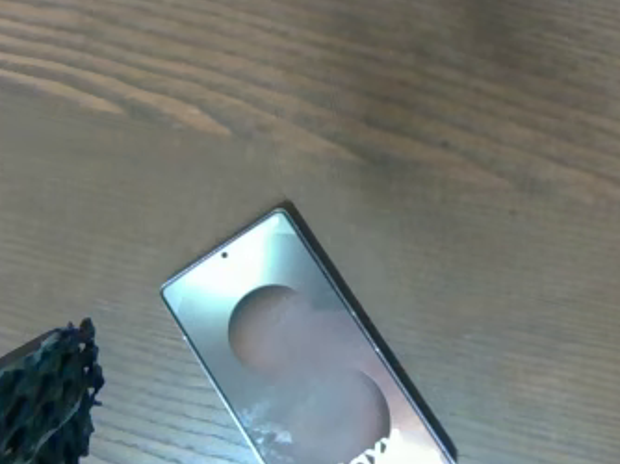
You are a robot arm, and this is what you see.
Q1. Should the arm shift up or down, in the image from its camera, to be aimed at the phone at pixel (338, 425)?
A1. down

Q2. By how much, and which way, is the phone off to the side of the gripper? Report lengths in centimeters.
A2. 2.7 centimetres to the left

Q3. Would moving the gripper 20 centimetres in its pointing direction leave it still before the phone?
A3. no

